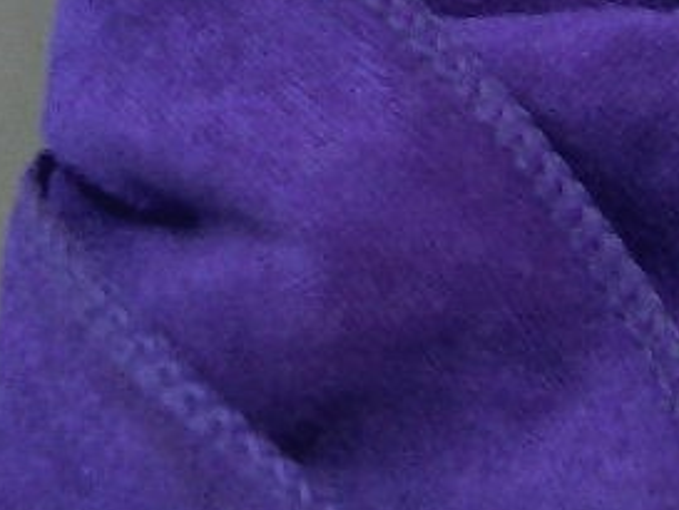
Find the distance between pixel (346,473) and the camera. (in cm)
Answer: Approximately 14.7 centimeters.
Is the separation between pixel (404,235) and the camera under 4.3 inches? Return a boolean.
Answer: False
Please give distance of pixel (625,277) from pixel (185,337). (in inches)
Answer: About 2.1 inches.
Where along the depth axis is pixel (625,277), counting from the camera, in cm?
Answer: Roughly 13.7 centimeters from the viewpoint.
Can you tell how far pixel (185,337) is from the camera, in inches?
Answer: Depth: 5.7 inches.
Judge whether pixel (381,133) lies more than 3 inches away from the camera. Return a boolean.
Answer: True
